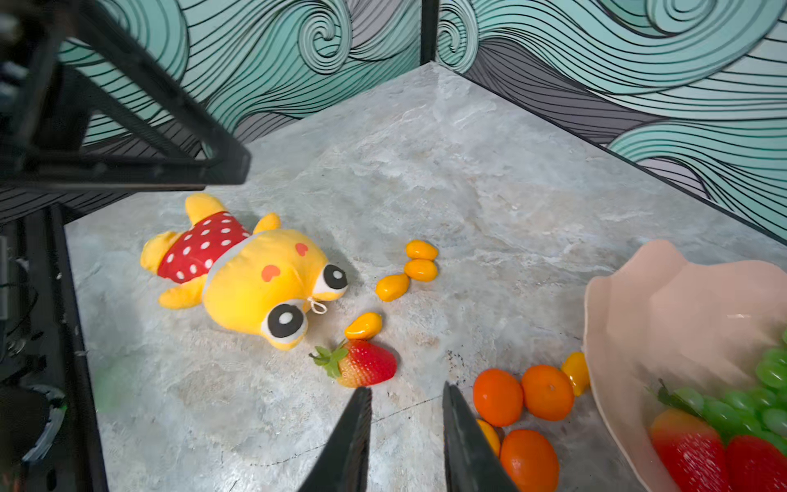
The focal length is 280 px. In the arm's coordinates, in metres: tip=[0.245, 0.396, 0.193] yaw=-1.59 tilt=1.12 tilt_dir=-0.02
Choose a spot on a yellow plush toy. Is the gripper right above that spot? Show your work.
Yellow plush toy: at (255, 281)
Going straight down, the gripper lands at: (402, 442)
Gap right in the picture ≈ -0.129 m
Gap up in the picture ≈ 0.107 m
Picture right, in the arm's axes = (cos(yaw), sin(yaw)) = (cos(-1.59), sin(-1.59)) = (-0.019, -1.000)
Picture up, in the arm's axes = (-sin(yaw), cos(yaw)) = (1.000, -0.019)
Move = gap right * picture right + gap up * picture up = -0.129 * (-0.019, -1.000) + 0.107 * (1.000, -0.019) = (0.109, 0.127) m
New position = tip + move = (0.245, 0.396) + (0.109, 0.127) = (0.354, 0.523) m
Length of the move = sqrt(0.109^2 + 0.127^2) = 0.167 m
Lined up (within 0.02 m)? 0.167 >= 0.02, so no
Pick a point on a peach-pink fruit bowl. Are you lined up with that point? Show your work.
Peach-pink fruit bowl: at (681, 306)
Going straight down, the gripper lands at: (402, 442)
Gap right in the picture ≈ 0.287 m
Gap up in the picture ≈ 0.105 m
Picture right, in the arm's axes = (cos(yaw), sin(yaw)) = (cos(-1.59), sin(-1.59)) = (-0.019, -1.000)
Picture up, in the arm's axes = (-sin(yaw), cos(yaw)) = (1.000, -0.019)
Move = gap right * picture right + gap up * picture up = 0.287 * (-0.019, -1.000) + 0.105 * (1.000, -0.019) = (0.100, -0.289) m
New position = tip + move = (0.245, 0.396) + (0.100, -0.289) = (0.345, 0.107) m
Length of the move = sqrt(0.100^2 + (-0.289)^2) = 0.306 m
Lined up (within 0.02 m)? 0.306 >= 0.02, so no
